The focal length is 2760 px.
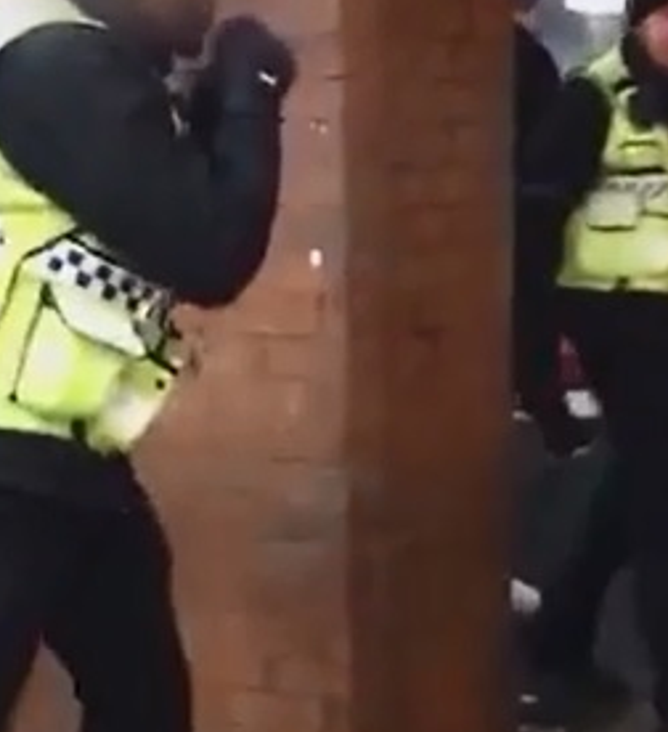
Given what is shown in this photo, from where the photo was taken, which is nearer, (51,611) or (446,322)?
(51,611)

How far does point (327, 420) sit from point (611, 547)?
1524 millimetres

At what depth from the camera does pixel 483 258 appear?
214 inches

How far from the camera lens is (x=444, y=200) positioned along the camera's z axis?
526 cm

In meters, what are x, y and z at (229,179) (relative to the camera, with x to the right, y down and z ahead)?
(-0.14, -0.25, 3.75)

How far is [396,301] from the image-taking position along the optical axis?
203 inches

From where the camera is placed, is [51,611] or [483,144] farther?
[483,144]

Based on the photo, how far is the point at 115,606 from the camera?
159 inches

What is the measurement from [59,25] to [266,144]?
326 millimetres

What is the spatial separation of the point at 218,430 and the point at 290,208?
0.47 metres

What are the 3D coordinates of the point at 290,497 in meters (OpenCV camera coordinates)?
(-0.08, 0.25, 5.20)

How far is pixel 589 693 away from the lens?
655cm

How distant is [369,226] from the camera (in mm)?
5064

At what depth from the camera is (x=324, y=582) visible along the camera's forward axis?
17.1ft

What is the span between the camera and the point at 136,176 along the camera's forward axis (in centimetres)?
369

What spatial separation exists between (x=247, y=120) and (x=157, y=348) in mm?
353

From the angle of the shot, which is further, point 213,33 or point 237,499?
point 237,499

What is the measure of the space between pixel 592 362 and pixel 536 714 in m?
0.87

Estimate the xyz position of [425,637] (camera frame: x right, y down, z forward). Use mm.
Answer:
(178, 528, 5360)

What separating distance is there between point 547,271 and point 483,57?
2.57 ft

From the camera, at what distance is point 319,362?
5128mm
